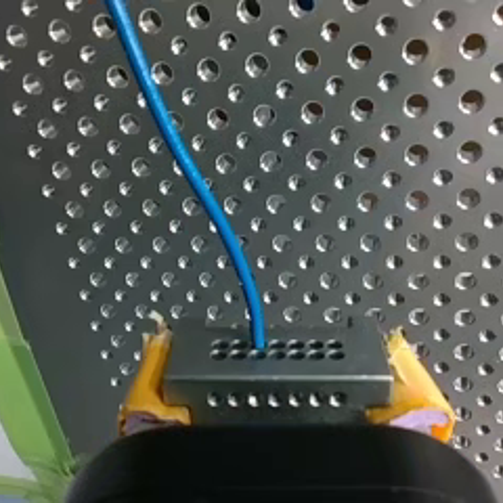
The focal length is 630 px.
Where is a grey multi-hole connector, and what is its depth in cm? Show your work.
Location: (311, 380)
Endpoints: (166, 372), (390, 372)
Apparent span = 390 - 166 = 224 px
Actual span ≈ 4.0 cm
Depth = focal length × actual span / apparent span = 630 × 4.0 / 224 = 11.2 cm
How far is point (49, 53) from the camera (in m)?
0.26
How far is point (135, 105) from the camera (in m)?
0.27
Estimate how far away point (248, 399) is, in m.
0.11
